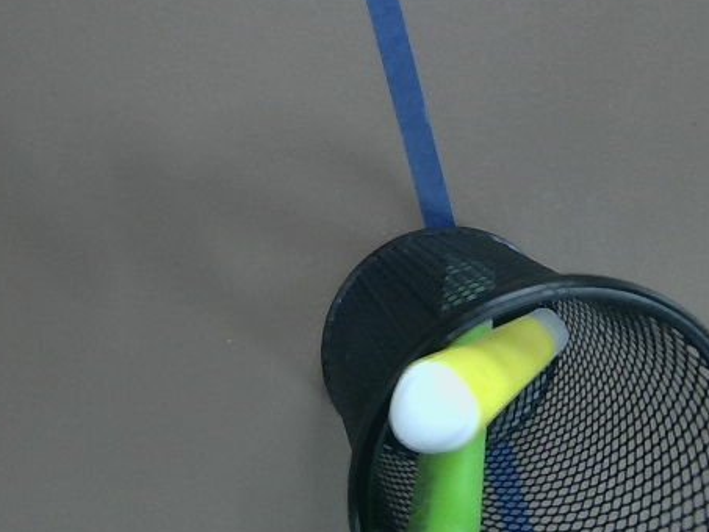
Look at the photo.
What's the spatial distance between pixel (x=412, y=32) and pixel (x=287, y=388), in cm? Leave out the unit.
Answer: 12.1
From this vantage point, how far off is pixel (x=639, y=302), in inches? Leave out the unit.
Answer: 6.1
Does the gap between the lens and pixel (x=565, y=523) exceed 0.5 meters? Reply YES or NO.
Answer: NO
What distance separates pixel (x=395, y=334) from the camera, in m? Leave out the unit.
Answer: 0.173
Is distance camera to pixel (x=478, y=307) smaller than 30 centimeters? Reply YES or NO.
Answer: YES
